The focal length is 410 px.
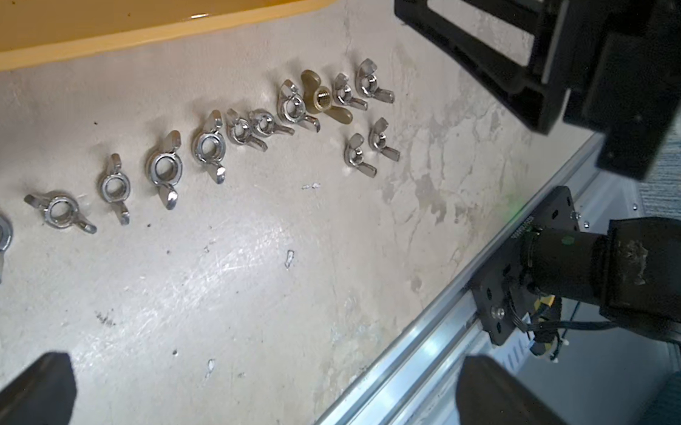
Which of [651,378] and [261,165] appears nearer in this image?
[261,165]

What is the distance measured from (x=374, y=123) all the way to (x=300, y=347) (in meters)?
0.166

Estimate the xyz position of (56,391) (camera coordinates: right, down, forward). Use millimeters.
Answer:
(-59, 35, 83)

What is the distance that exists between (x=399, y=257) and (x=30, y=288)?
0.860 ft

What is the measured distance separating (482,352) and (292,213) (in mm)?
254

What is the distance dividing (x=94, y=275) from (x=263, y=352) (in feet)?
0.394

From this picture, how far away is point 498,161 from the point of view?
17.60 inches

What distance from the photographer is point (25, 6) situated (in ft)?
0.537

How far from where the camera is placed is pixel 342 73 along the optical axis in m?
0.302

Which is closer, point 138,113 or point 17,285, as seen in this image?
point 17,285

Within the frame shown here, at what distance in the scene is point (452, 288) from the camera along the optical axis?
1.339 ft

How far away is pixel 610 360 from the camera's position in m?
0.605

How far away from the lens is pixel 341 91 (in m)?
0.301

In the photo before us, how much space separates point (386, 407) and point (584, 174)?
387 millimetres

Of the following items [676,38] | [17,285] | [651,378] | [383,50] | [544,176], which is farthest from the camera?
[651,378]

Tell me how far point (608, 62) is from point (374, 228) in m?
0.218

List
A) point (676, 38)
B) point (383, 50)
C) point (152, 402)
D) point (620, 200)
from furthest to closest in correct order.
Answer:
point (620, 200)
point (383, 50)
point (152, 402)
point (676, 38)

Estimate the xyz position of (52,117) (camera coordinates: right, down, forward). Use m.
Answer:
(-0.145, -0.044, 0.180)

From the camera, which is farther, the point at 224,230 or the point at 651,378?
the point at 651,378

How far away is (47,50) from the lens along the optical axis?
0.409 ft

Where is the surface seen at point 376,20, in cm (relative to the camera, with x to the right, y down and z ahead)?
(2.8, -14.5, 32.0)

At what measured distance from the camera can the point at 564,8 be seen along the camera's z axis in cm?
14.4

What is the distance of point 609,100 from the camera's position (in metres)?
0.141
